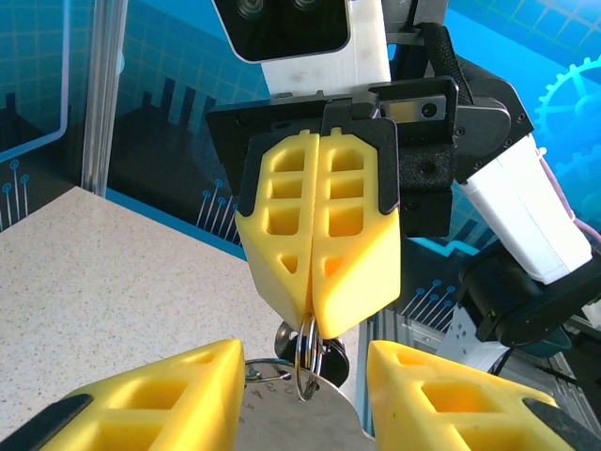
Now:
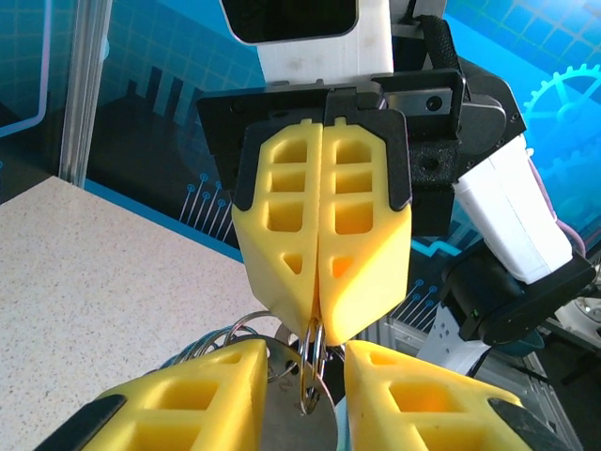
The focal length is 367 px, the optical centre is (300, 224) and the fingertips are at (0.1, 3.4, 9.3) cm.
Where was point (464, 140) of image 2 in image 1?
[467, 143]
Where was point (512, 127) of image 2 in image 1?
[518, 127]
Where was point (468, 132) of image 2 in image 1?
[472, 135]
